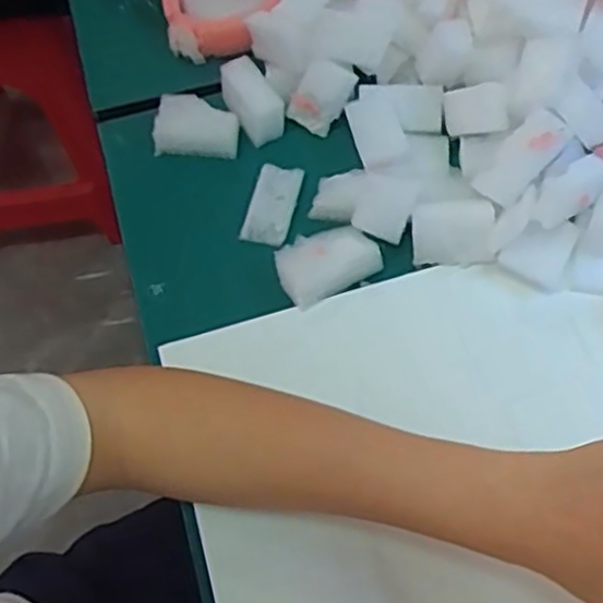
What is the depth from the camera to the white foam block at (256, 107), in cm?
51.1
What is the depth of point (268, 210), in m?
0.483
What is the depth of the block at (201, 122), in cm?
51.2
